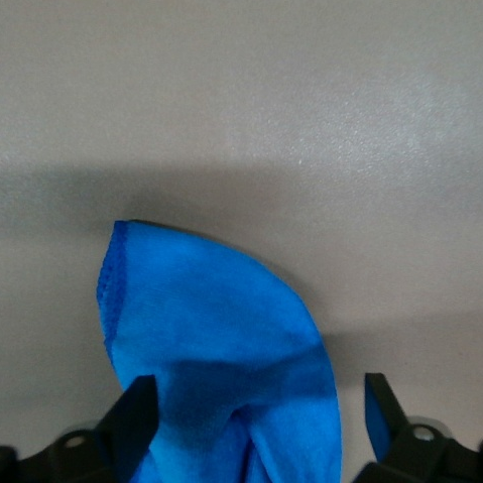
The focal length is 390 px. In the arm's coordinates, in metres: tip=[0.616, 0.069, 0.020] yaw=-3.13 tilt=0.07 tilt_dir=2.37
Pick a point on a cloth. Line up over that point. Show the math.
Cloth: at (196, 316)
Where the gripper would land: (261, 384)
Error right in the image ≈ -0.026 m
Error up in the image ≈ 0.031 m
Image right, in the arm's axes = (cos(yaw), sin(yaw)) = (cos(-3.13), sin(-3.13)) = (-1.000, -0.012)
Image up, in the arm's axes = (-sin(yaw), cos(yaw)) = (0.012, -1.000)
Move = error right · image right + error up · image up = -0.026 · (-1.000, -0.012) + 0.031 · (0.012, -1.000) = (0.026, -0.031) m
New position = tip + move = (0.616, 0.069) + (0.026, -0.031) = (0.642, 0.038) m
Length of the move = √(0.026² + (-0.031)²) = 0.040 m
Lined up before the move (within 0.02 m)? 0.040 ≥ 0.02, so no
